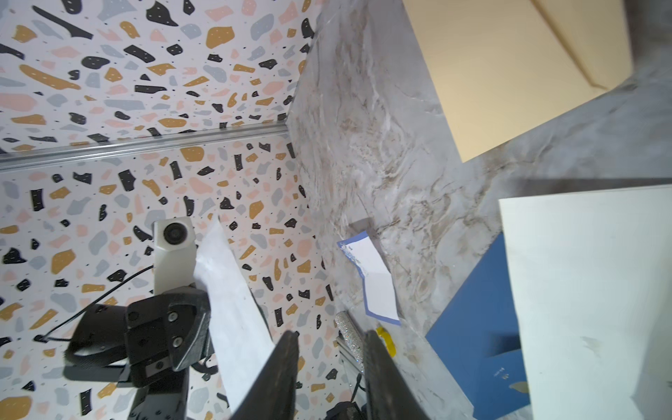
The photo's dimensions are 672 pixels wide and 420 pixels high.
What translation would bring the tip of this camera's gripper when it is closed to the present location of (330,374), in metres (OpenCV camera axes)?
(-0.004, 0.482, 0.716)

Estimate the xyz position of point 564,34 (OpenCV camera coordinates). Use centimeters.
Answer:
(15.9, -11.1, 16.0)

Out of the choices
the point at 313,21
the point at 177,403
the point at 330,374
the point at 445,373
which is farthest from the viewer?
the point at 330,374

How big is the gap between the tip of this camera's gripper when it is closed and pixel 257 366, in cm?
6.1

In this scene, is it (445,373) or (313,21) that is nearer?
(445,373)

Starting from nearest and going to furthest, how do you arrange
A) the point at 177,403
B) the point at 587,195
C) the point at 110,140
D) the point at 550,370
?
the point at 587,195, the point at 550,370, the point at 177,403, the point at 110,140

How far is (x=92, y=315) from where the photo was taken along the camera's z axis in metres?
0.24

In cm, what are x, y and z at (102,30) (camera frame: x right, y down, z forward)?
(-36.8, -26.7, 37.8)

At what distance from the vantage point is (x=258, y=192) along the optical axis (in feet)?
2.67

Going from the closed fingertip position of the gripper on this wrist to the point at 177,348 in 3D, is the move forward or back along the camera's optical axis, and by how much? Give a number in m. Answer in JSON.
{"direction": "forward", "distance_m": 0.105}

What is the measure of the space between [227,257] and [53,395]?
2.833 ft

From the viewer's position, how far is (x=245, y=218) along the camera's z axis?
789mm

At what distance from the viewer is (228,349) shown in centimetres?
15.9

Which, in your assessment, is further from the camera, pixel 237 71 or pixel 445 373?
pixel 237 71

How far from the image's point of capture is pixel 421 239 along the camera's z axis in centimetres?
33.3

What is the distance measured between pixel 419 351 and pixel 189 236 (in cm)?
38.7

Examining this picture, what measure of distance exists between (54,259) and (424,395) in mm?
929

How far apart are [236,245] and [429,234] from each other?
2.091 ft

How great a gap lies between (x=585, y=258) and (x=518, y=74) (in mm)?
141

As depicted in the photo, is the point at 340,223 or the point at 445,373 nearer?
the point at 445,373

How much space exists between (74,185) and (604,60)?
100.4cm

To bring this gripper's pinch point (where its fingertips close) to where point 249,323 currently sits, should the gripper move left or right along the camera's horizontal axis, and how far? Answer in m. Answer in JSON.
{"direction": "left", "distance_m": 0.048}

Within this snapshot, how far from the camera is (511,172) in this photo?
0.21 meters

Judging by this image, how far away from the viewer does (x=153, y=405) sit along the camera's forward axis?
0.27m

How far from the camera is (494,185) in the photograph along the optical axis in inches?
8.91

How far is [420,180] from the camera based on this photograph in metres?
0.31

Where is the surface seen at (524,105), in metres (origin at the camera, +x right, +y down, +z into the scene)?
(0.156, -0.078, 0.190)
